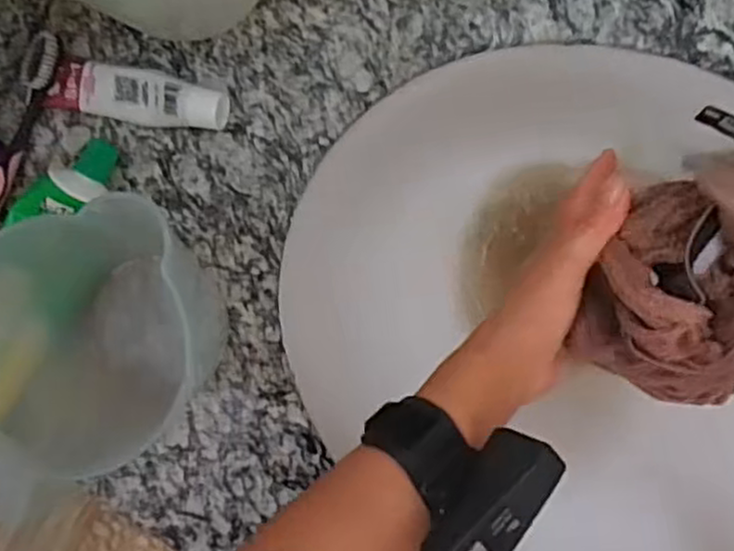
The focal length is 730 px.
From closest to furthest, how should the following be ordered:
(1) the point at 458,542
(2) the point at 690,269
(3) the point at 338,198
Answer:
(1) the point at 458,542 < (2) the point at 690,269 < (3) the point at 338,198

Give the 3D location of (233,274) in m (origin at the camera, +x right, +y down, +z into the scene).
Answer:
(-0.075, -0.001, 0.406)

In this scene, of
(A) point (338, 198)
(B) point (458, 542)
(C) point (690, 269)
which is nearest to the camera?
(B) point (458, 542)

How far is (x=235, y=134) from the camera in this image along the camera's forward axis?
0.404 metres

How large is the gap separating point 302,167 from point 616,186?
166 millimetres

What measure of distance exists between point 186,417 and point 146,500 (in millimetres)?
53

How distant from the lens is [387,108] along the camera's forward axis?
0.566 m

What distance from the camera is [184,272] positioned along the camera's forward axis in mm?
396

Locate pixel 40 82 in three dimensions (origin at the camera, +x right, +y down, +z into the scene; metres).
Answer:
(-0.178, -0.106, 0.398)

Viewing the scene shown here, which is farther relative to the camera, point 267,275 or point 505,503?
point 267,275

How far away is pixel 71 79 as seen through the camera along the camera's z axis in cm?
40.4

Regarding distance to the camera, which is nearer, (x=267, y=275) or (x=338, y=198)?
(x=267, y=275)

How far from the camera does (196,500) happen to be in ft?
1.341

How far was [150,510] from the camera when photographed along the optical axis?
0.412 m

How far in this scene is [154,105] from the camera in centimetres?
39.6

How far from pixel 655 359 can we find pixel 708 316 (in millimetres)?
32

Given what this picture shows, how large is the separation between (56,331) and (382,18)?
0.812ft

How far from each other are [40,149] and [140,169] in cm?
6.0

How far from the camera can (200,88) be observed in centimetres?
39.0

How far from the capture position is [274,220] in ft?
1.327

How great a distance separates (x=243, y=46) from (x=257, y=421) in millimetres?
208

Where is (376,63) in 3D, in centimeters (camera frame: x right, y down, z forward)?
(0.5, -11.5, 39.5)

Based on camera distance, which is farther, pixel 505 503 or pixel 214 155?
pixel 214 155
